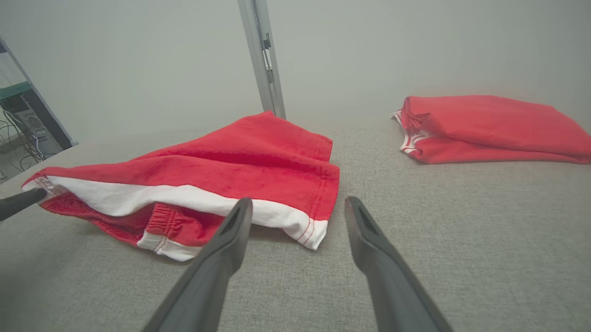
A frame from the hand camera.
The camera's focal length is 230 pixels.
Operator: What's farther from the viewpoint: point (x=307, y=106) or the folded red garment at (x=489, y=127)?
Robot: Point (x=307, y=106).
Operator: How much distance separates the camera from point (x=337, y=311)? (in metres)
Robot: It's about 0.147 m away.
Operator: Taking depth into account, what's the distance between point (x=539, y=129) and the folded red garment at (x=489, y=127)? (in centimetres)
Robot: Somewhere around 5.8 cm.
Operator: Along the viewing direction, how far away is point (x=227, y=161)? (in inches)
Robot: I'd estimate 9.0 in.
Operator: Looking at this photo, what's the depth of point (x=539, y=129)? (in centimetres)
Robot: Maybe 25.2 cm.
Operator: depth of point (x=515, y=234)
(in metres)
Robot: Close to 0.172 m.
